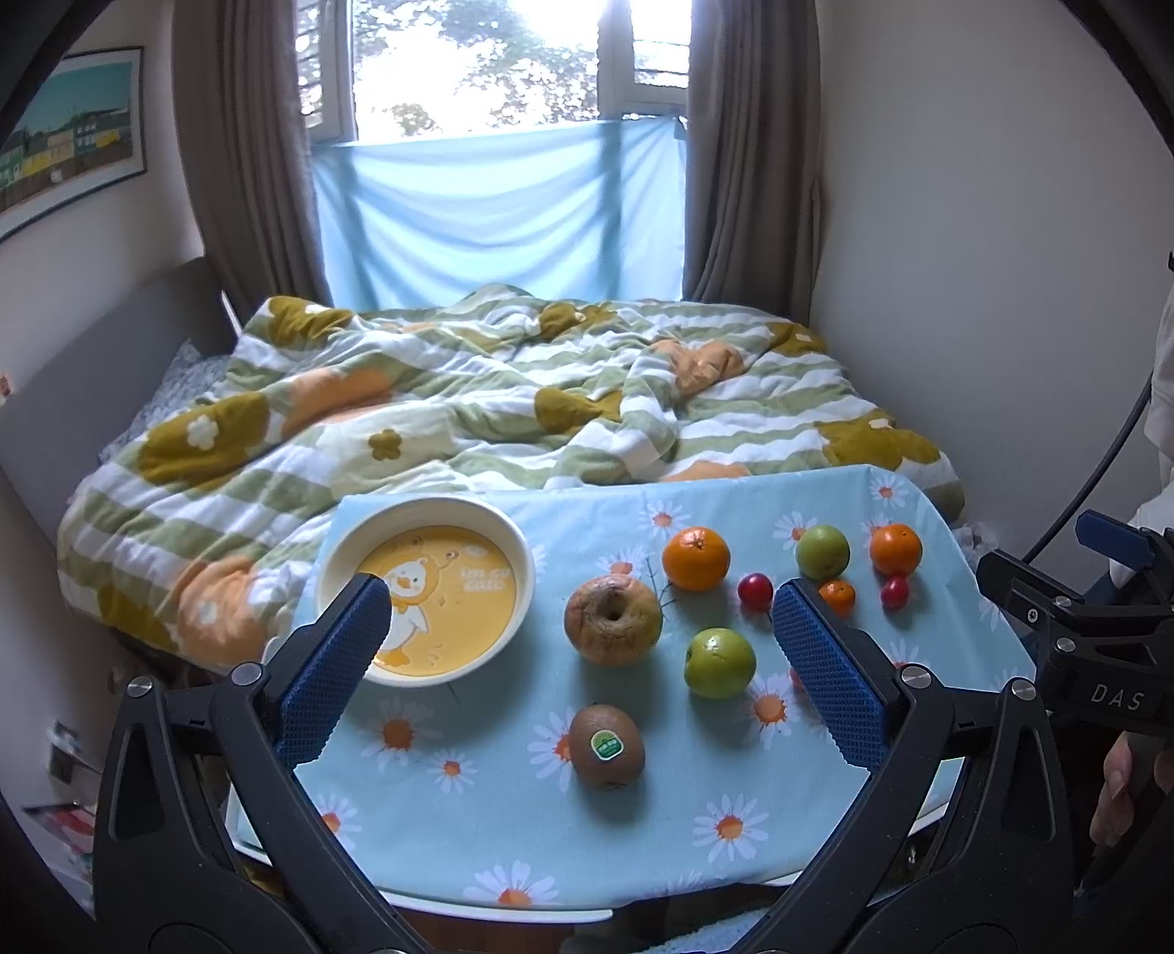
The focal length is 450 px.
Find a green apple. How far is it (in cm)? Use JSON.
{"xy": [719, 657], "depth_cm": 27.7}
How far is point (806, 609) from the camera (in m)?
0.10
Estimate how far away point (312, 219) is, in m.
1.13
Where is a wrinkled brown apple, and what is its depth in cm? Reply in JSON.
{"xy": [613, 617], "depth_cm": 30.6}
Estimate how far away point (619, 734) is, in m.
0.25
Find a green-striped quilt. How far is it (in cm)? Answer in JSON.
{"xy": [532, 419], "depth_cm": 84.2}
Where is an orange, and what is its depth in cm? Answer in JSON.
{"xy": [695, 561], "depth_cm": 35.3}
